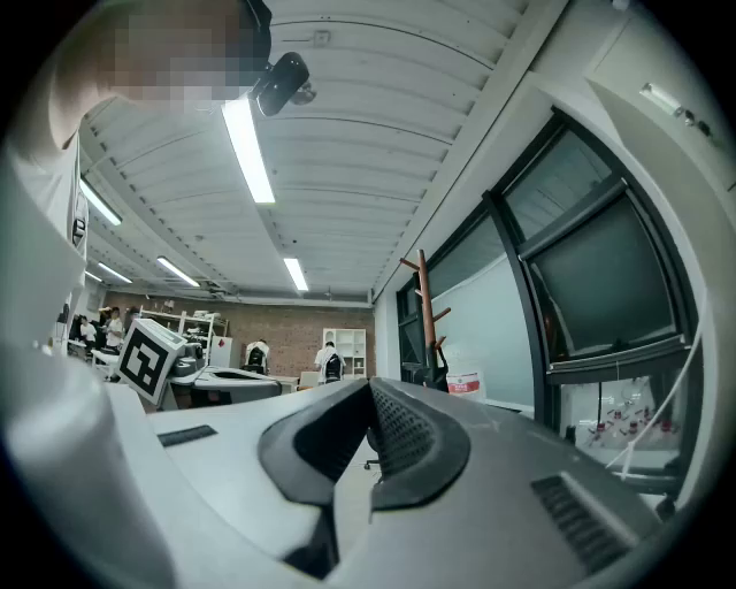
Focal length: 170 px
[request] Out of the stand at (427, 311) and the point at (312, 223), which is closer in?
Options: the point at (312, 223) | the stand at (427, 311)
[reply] the stand at (427, 311)
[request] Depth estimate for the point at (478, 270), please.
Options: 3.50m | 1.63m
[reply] 1.63m
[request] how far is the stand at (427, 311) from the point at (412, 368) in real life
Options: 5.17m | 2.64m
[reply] 2.64m
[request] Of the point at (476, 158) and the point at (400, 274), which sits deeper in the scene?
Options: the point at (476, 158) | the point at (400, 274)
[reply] the point at (400, 274)
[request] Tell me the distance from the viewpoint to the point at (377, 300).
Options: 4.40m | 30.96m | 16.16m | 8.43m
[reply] 4.40m
